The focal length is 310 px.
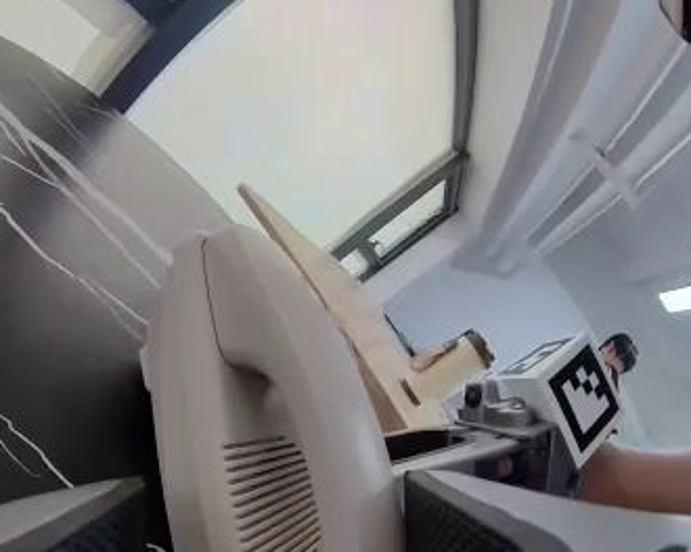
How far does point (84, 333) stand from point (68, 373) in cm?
2.5

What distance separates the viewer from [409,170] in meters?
1.879

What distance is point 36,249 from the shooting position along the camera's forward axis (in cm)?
11.2

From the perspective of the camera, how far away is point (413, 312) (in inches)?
138.42

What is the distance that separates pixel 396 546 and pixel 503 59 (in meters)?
1.559

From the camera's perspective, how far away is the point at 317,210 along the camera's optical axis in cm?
163.5

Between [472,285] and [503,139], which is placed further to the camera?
[472,285]

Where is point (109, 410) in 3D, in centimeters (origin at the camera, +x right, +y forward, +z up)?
(-9.3, 9.7, -5.3)

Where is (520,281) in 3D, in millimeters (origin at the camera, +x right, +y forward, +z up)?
(1950, 3424, -21)

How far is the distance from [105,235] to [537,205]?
244.4cm

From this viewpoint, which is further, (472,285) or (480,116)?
(472,285)

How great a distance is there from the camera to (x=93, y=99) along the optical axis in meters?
0.302

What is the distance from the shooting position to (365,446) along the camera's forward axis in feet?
0.256

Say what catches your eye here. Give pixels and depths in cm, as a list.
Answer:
- handset [350,490]: 7.0 cm

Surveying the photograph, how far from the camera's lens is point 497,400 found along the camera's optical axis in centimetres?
22.0

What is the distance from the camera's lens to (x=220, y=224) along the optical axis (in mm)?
387

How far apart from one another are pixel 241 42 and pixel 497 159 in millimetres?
1494

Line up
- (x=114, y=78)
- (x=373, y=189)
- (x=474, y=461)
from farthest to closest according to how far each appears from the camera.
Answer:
(x=373, y=189)
(x=114, y=78)
(x=474, y=461)
